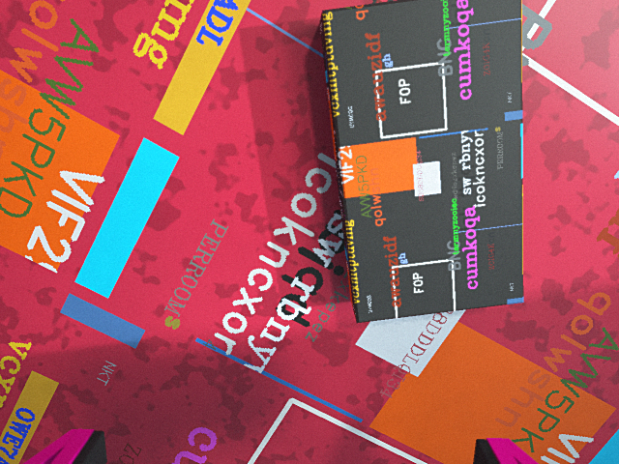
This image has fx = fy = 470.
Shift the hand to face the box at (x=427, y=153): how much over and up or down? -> Shift it 38 mm right and 56 mm up.
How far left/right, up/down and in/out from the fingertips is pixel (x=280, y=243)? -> It's 6 mm left, 23 mm up and 74 mm forward.
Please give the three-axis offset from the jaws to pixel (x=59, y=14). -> That's 72 mm left, 96 mm up and 71 mm forward.
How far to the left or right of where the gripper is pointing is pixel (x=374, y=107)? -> About 22 mm right.
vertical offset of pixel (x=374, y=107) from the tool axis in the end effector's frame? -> That's 68 mm up, gripper frame.
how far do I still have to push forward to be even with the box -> About 54 mm along the axis.
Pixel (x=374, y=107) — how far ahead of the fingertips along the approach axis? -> Pixel (x=374, y=107): 53 mm.
